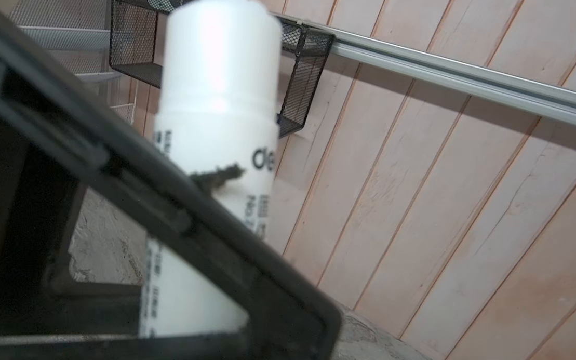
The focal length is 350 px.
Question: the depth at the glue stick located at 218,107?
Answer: 6.2 cm

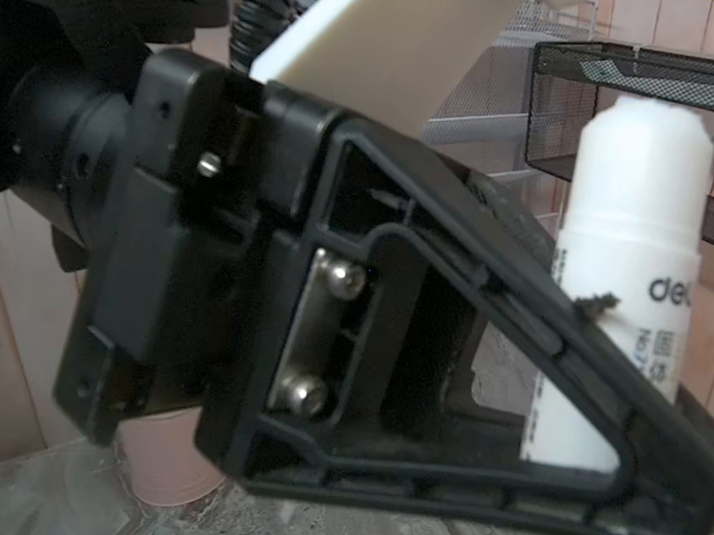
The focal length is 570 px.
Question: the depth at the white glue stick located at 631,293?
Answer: 8.6 cm

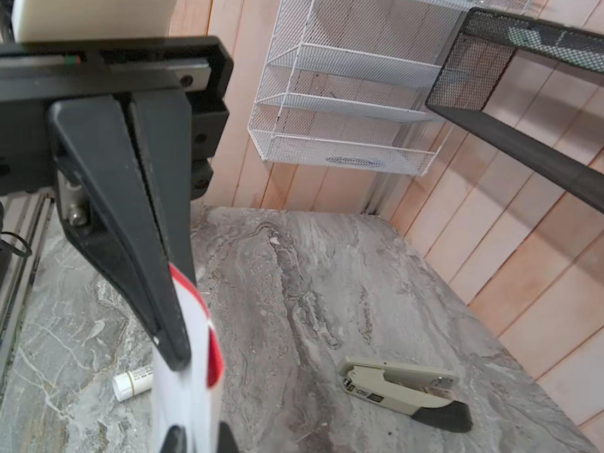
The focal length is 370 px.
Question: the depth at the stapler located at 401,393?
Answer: 48.4 cm

